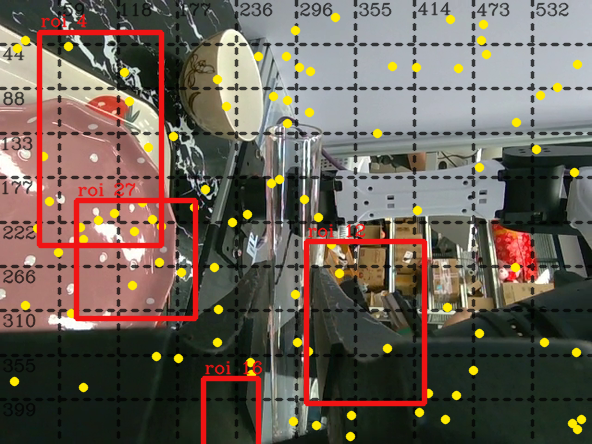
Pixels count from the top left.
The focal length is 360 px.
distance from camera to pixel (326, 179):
18.0 inches
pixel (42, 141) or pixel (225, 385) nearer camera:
pixel (225, 385)
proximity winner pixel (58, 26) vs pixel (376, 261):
pixel (58, 26)
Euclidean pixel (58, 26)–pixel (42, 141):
3.7 inches
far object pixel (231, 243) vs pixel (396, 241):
pixel (396, 241)
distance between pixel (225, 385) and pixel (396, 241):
151.8 inches
